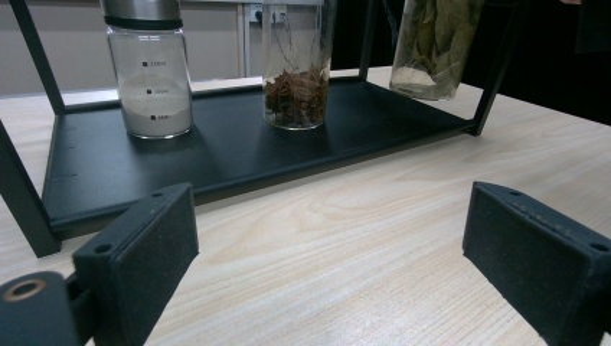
Who's closer to the camera, the spot at pixel <107, 251> or the spot at pixel <18, 61>?
The spot at pixel <107, 251>.
How much distance separates the camera from the spot at pixel <258, 232>?
~19.1 cm.
Let me check the distance from the spot at pixel <18, 61> to the spot at pixel <107, 251>.
~163.7 cm.
Where along the depth axis is the spot at pixel <434, 188>, counting from the camera?
~24.8 cm.
Does the spot at pixel <363, 290> lie farther from the camera than the spot at pixel <189, 251>?
Yep.
how far away is the spot at pixel <440, 18> from the spot at pixel <363, 290>
~23.0 cm.
Let me know the depth of the spot at pixel <440, 18>.
~25.9 cm.
